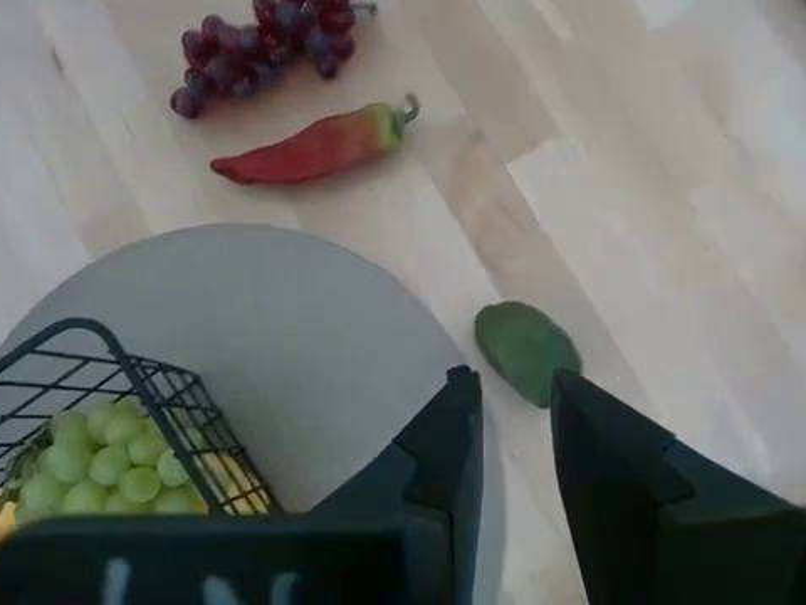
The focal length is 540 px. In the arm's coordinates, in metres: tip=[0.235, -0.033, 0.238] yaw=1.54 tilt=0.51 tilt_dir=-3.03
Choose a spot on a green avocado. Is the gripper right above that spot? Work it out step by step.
Green avocado: pixel (528, 347)
Where the gripper would land: (501, 382)
Offset right in the image ~ 0.015 m
Offset up in the image ~ 0.020 m
Image right, in the arm's axes = (cos(yaw), sin(yaw)) = (cos(1.54), sin(1.54)) = (0.031, 1.000)
Image up, in the arm's axes = (-sin(yaw), cos(yaw)) = (-1.000, 0.031)
Move = offset right * image right + offset up * image up = 0.015 * (0.031, 1.000) + 0.020 * (-1.000, 0.031) = (-0.020, 0.016) m
Target = tip + move = (0.235, -0.033) + (-0.020, 0.016) = (0.215, -0.017) m
Length of the move = sqrt((-0.020)**2 + 0.016**2) = 0.026 m
Lined up (within 0.02 m)? 0.026 >= 0.02, so no
